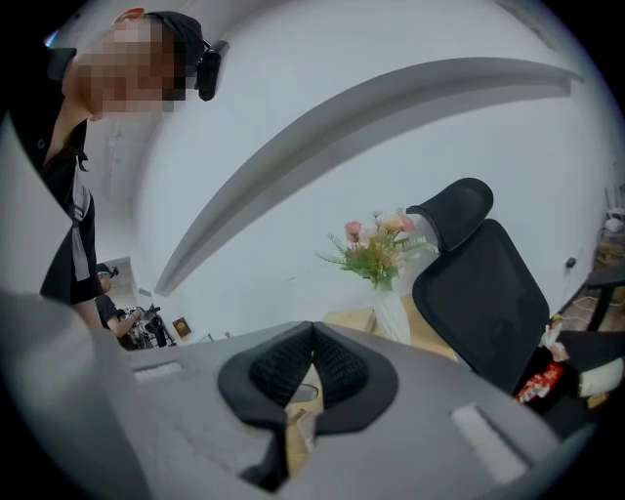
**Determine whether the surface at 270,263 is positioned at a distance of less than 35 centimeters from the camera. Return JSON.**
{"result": false}

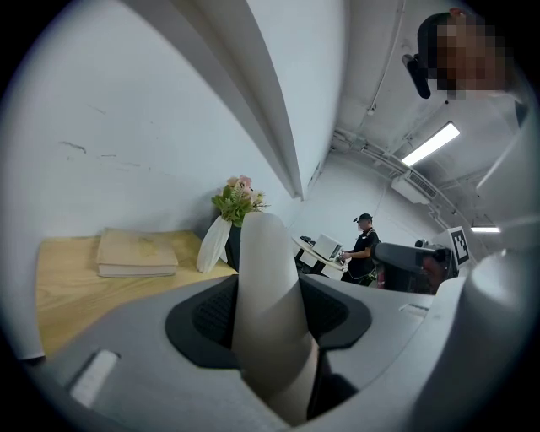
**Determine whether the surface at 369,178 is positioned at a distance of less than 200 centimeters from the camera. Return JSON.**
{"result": false}

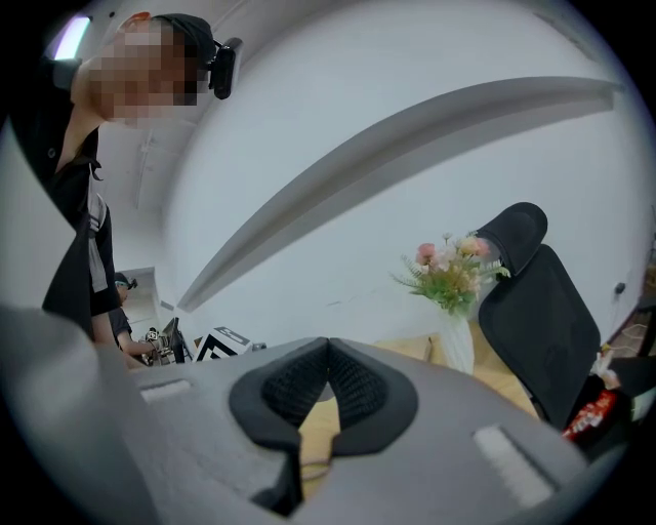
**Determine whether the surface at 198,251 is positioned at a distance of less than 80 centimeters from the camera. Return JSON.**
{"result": false}

